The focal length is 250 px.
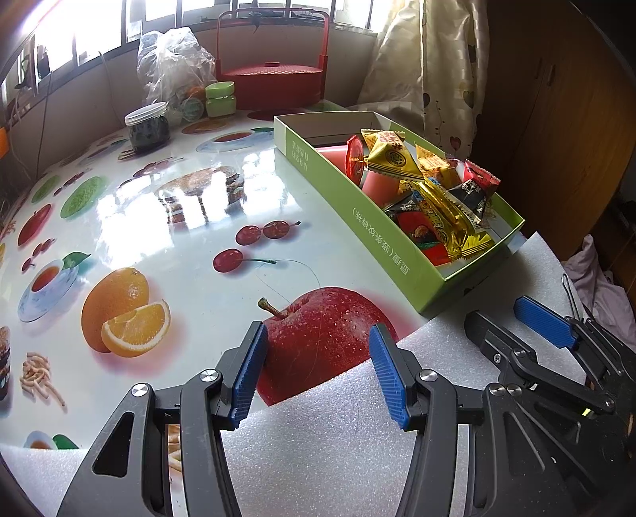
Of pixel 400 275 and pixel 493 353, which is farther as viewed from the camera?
pixel 400 275

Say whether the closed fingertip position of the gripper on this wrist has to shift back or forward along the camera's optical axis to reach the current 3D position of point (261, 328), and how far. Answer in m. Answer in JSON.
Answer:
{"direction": "back", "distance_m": 0.019}

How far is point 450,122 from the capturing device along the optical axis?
0.510 m

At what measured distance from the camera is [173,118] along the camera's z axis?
0.310 m

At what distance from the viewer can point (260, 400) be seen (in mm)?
105

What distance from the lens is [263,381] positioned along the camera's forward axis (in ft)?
0.365

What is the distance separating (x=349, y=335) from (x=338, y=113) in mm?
266

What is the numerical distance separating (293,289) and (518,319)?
0.167 metres

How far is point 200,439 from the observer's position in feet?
0.151

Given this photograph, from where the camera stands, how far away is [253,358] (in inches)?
3.60

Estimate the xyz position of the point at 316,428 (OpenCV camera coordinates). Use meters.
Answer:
(0.000, 0.073, 0.094)

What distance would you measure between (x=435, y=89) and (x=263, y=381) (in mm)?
727

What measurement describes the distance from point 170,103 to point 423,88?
591 mm

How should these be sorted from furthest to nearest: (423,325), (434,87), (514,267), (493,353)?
(434,87) → (514,267) → (423,325) → (493,353)

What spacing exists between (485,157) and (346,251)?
2.727 feet

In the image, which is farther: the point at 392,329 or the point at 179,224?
the point at 179,224

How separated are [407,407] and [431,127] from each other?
68.0cm

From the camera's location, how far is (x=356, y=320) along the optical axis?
0.447ft

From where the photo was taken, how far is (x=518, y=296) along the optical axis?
14.5 cm

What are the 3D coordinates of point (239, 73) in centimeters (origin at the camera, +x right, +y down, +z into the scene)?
(-14.0, -35.6, 32.8)

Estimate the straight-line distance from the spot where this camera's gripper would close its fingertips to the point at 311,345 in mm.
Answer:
9

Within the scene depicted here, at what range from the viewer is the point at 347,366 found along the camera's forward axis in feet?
0.392

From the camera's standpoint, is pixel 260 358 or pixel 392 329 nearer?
pixel 260 358

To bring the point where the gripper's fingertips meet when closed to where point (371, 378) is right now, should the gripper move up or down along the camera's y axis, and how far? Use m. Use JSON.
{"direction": "down", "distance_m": 0.020}

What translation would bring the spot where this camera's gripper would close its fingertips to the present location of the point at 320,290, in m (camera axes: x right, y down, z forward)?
(0.003, -0.021, 0.016)

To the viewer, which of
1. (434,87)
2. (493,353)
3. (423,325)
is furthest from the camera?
(434,87)

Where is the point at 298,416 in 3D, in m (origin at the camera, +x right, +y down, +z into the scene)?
(-0.008, 0.068, 0.097)
